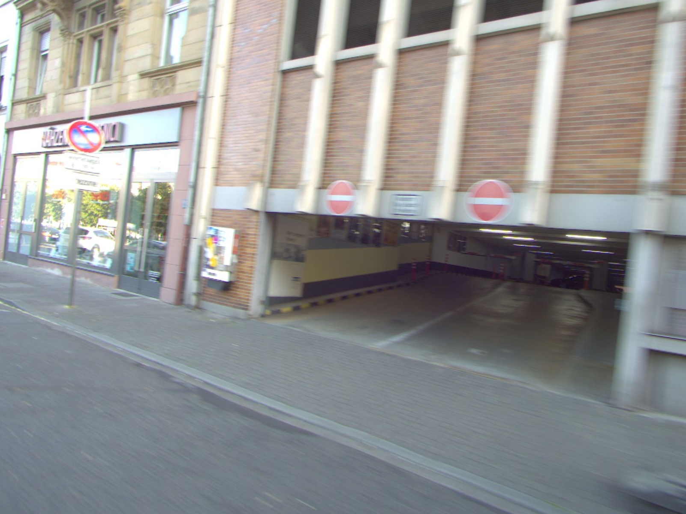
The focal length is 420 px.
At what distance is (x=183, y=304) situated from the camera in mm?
9573

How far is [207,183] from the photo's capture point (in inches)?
365

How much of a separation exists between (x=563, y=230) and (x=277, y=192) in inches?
204

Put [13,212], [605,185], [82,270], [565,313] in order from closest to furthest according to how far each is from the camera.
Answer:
[605,185], [565,313], [82,270], [13,212]

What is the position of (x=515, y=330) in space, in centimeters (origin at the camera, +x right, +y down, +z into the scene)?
(365, 150, 876)

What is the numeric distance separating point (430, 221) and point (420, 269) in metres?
12.0

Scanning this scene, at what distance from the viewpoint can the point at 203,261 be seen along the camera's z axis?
933cm

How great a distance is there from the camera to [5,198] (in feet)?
50.6

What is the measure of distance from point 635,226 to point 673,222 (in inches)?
15.3

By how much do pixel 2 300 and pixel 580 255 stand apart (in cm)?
2743

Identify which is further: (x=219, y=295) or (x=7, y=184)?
(x=7, y=184)

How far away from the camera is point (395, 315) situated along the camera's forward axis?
9767 millimetres

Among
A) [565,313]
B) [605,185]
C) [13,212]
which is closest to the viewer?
[605,185]

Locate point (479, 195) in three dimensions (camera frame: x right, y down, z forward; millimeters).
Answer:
(1979, -865, 6058)

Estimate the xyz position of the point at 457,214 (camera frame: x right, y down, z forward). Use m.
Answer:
(1.72, -0.61, 6.26)

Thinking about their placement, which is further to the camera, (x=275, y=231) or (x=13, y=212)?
(x=13, y=212)

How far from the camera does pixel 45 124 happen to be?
44.9 ft

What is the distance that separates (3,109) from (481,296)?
17829 millimetres

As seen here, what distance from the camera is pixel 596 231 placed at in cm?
524

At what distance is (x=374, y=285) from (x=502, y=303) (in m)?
3.87

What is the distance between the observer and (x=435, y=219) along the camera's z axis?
6169 millimetres

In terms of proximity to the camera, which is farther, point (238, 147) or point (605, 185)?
point (238, 147)

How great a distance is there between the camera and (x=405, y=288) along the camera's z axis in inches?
546
